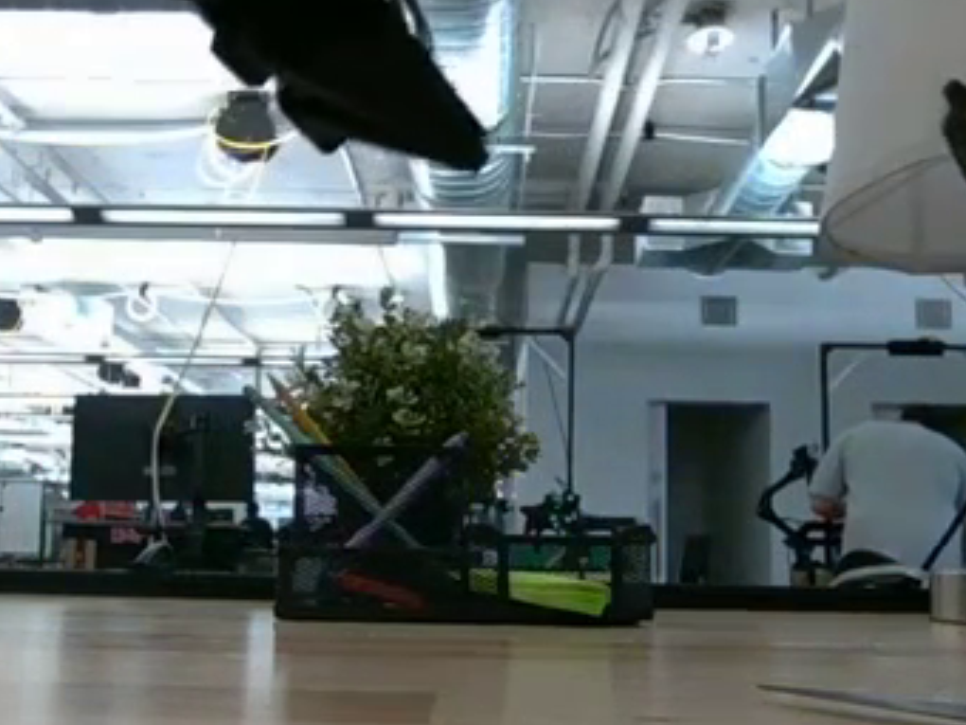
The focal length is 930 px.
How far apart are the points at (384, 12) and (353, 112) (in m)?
0.06
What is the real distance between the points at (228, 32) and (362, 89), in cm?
6.7
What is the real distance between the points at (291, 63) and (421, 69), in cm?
4.2
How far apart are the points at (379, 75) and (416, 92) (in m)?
0.01
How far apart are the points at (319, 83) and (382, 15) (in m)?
0.03
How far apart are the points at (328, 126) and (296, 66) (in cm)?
6.3
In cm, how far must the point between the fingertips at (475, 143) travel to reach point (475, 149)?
1.4
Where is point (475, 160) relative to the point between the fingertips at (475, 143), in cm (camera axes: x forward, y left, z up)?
1.4, 0.0, -0.1
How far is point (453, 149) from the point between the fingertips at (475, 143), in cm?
1.7
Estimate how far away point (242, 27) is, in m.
0.28
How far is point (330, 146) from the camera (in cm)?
41.2
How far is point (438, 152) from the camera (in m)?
0.34
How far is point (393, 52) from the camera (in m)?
0.30
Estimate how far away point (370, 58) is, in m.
0.30
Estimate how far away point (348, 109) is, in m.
0.35
